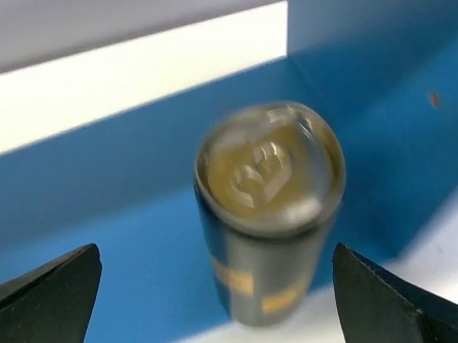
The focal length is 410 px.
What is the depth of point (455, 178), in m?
0.186
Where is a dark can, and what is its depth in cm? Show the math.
Location: (269, 166)
Edges: (204, 228), (341, 198)
Apparent size = √((341 − 204)² + (228 − 198)²) = 140 px
Actual size ≈ 5.4 cm
Depth = focal length × actual size ÷ apparent size = 410 × 5.4 ÷ 140 = 15.8 cm
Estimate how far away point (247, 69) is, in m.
0.367
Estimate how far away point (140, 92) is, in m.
0.373
